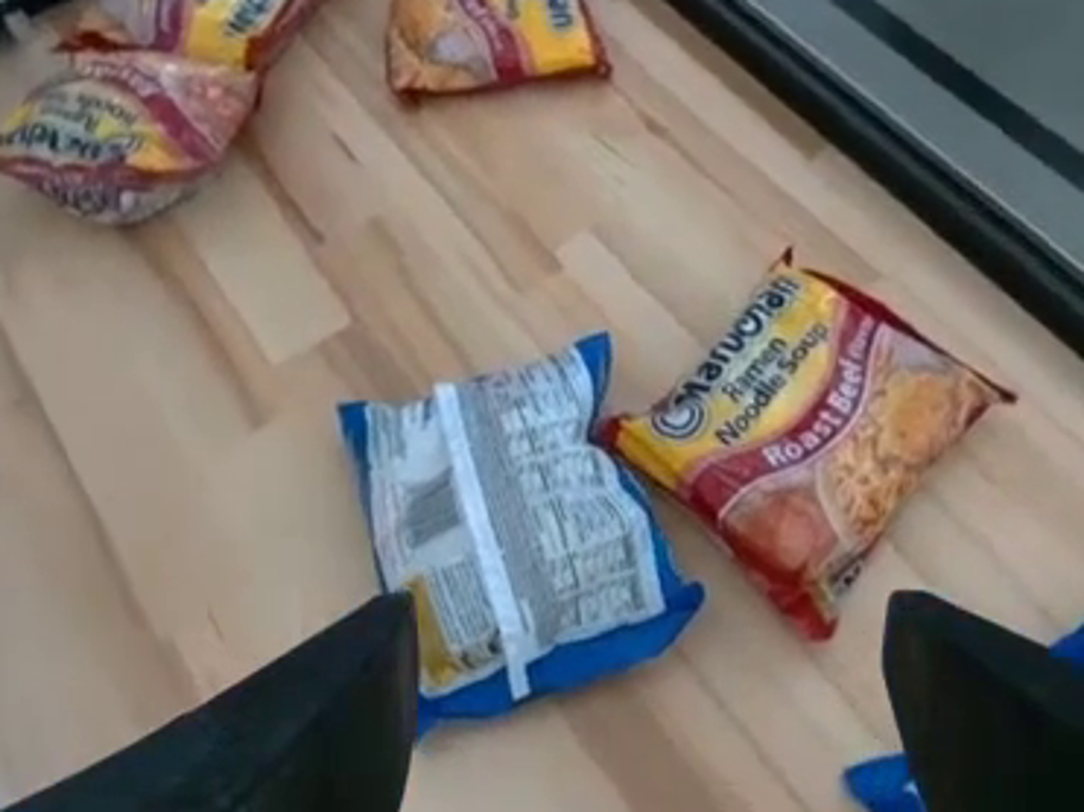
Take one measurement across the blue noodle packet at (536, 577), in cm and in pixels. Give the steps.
True span ≈ 12.5 cm
Opposite edges: (482, 378), (567, 687)
Apparent span = √((567 − 482)² + (687 − 378)²) = 320 px
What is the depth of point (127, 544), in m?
0.384
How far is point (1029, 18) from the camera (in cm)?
178.6
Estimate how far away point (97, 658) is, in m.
0.361
